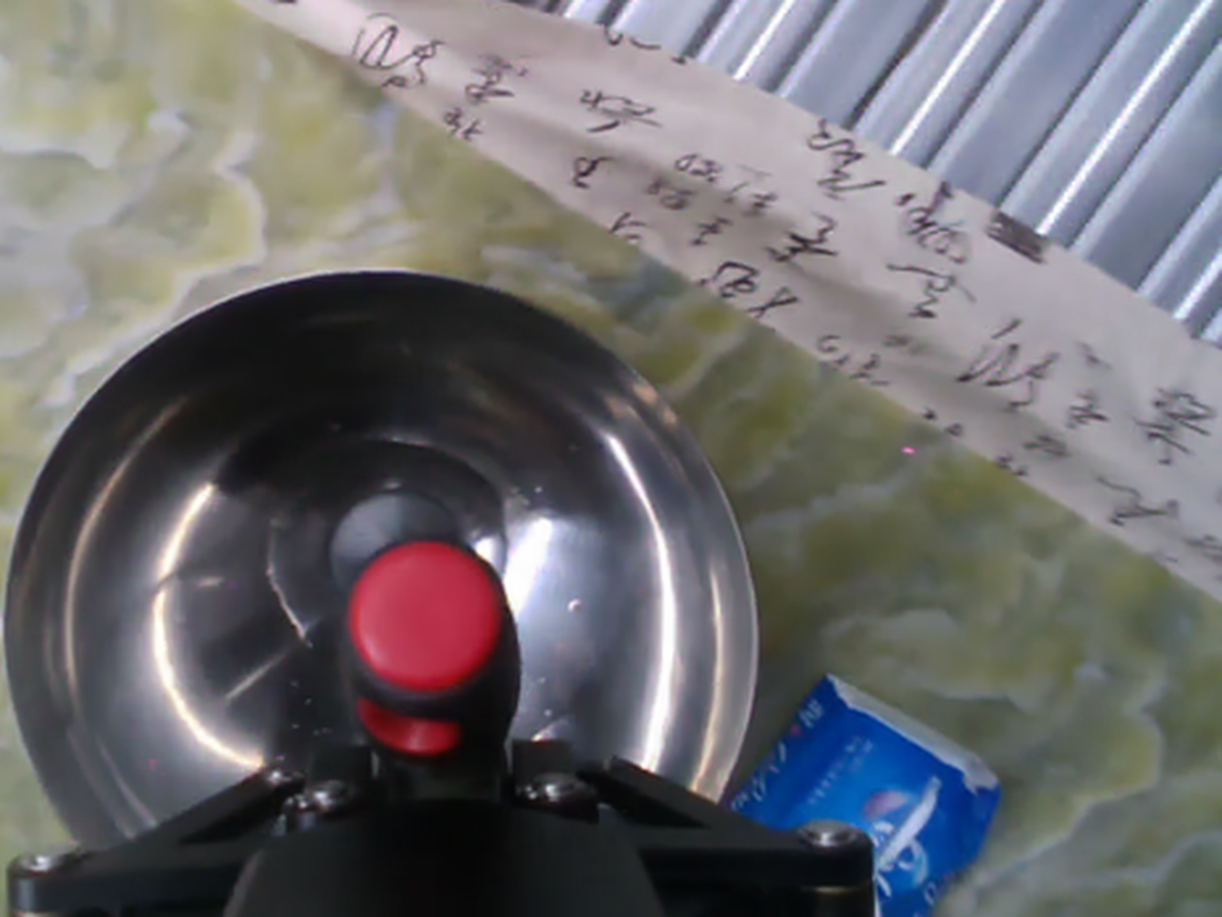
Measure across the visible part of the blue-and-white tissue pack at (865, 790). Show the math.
True size ≈ 10.2 cm
Edges: (786, 735), (969, 863)
Size in pixels = √((969 − 786)² + (863 − 735)²) = 223 px
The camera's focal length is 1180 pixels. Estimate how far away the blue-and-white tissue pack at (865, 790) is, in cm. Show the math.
Distance = focal length × true size / size in pixels = 1180 × 10.2 / 223 = 54.0 cm
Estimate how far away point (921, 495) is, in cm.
57.0
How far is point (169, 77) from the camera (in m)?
0.531
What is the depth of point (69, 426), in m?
0.429
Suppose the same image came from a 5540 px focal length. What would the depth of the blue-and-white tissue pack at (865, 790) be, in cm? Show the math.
Distance = focal length × true size / size in pixels = 5540 × 10.2 / 223 = 253.4 cm
